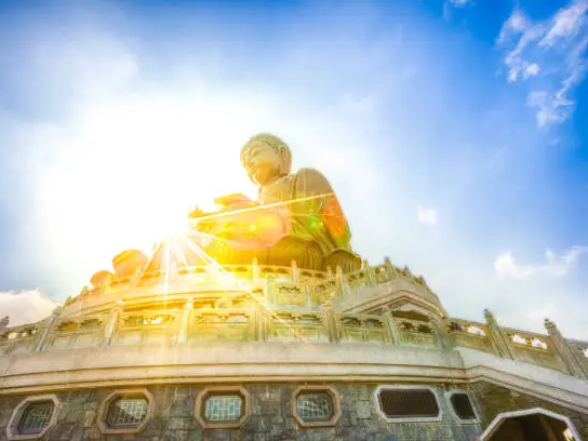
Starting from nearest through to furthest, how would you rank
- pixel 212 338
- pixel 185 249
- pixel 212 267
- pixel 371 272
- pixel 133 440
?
pixel 133 440
pixel 212 338
pixel 371 272
pixel 212 267
pixel 185 249

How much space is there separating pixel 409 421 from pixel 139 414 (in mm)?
5615

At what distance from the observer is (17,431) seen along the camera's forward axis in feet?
22.5

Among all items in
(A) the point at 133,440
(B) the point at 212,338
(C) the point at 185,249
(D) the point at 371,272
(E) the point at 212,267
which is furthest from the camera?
(C) the point at 185,249

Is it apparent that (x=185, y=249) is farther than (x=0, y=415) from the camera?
Yes

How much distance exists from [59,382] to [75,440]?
4.25 feet

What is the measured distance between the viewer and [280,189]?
25048 millimetres

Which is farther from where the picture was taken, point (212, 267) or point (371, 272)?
point (212, 267)

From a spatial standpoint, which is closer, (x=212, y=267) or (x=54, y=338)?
(x=54, y=338)

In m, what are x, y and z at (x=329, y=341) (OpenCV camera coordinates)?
(0.82, 2.84, 8.00)

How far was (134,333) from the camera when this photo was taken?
7.77 metres

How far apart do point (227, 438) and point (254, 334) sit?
2.05 metres

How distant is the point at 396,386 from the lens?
25.5ft

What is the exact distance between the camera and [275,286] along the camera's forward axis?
13.0 m

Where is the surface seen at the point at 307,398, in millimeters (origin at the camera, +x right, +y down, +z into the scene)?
(282, 3816, 7269)

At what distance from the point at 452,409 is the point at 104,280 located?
2055 centimetres

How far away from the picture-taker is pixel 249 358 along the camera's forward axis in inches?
284

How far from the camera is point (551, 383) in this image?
7667 millimetres

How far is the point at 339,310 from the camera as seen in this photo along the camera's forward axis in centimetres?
1136

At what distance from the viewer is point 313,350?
761cm

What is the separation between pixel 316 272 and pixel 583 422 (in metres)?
9.91

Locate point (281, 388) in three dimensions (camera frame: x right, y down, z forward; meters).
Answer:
(-0.27, 3.56, 7.15)

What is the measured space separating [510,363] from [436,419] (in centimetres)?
238
